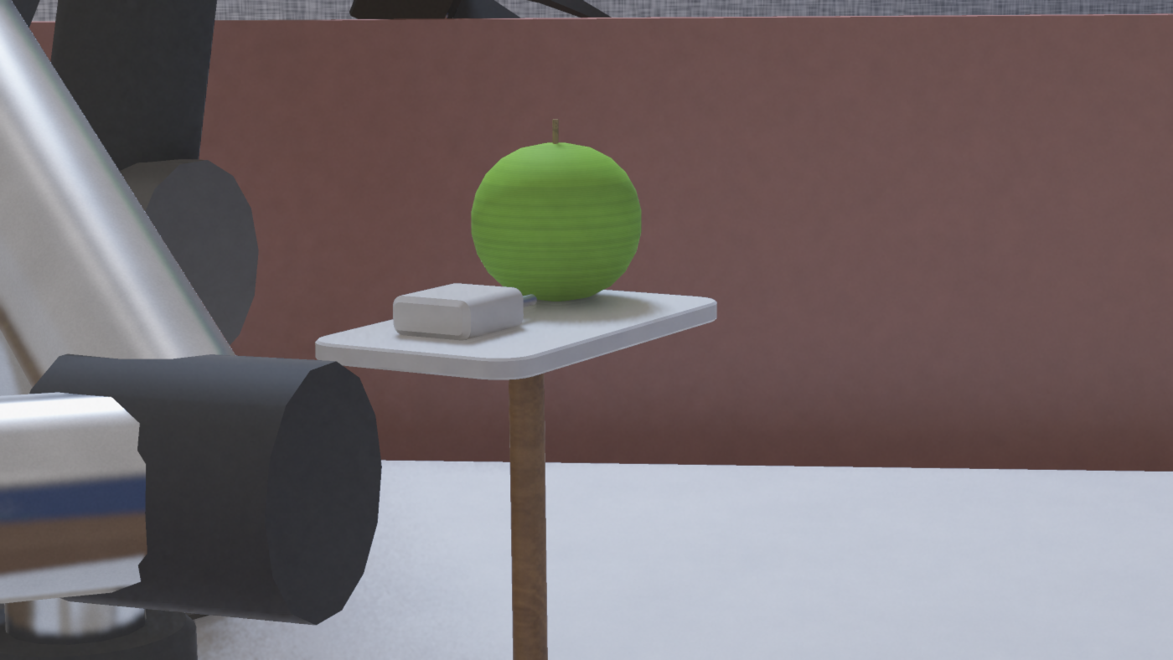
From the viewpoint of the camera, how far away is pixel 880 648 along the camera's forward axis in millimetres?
1092

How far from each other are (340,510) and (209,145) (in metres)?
0.910

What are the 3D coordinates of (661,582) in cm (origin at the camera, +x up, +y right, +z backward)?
(-12.9, 3.8, -121.0)

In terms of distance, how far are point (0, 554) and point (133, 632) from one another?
1.169 feet

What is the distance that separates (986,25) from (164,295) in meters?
0.893

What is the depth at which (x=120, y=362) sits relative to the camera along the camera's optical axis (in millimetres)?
701

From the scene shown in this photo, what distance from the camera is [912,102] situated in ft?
4.999

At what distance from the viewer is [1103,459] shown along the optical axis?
154.7 cm

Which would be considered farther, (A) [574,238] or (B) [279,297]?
(B) [279,297]

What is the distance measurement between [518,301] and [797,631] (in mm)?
280

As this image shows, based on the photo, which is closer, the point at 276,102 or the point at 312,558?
the point at 312,558

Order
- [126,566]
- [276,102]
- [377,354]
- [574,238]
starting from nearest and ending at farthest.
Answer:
[126,566] → [377,354] → [574,238] → [276,102]

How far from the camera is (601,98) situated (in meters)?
1.546

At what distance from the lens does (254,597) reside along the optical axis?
0.676 meters

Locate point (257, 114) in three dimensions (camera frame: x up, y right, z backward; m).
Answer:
(0.143, -0.218, -1.573)

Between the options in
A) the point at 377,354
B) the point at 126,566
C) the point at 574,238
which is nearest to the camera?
the point at 126,566

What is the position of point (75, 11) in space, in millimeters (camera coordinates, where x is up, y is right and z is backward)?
(154, -246, -1145)

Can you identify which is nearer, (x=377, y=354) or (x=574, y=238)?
(x=377, y=354)

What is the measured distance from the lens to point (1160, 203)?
151.7cm

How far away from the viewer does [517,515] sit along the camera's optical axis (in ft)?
3.140

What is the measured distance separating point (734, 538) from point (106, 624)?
16.32 inches

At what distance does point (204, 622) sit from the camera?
45.10 inches

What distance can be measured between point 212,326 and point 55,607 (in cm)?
30.2
